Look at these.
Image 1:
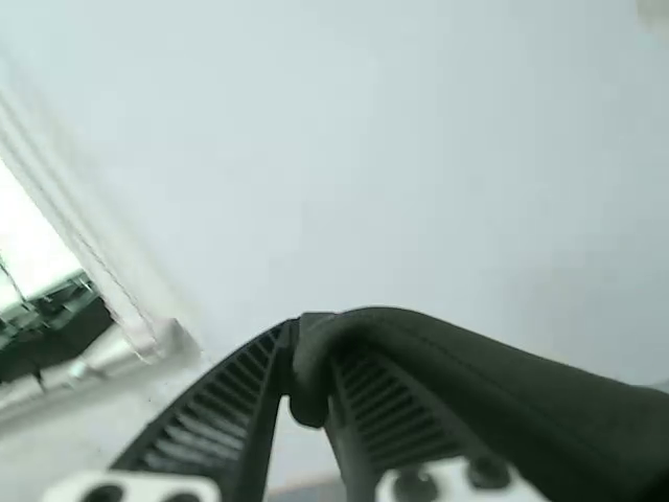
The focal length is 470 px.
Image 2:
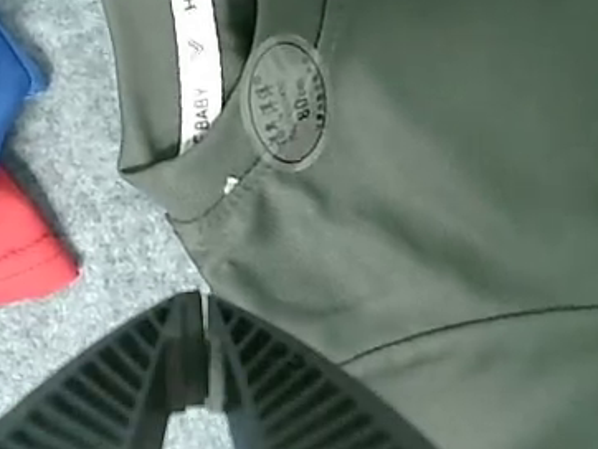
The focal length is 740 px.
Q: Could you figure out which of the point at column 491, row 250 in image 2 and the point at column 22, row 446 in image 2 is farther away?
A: the point at column 491, row 250 in image 2
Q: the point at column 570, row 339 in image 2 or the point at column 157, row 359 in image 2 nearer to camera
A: the point at column 157, row 359 in image 2
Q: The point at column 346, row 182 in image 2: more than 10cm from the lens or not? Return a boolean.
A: true
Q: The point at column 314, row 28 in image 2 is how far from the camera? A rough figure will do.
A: 20cm
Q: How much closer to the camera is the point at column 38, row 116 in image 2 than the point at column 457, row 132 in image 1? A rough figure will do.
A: 24cm
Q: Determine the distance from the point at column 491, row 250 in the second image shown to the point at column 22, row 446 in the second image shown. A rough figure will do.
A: 16cm
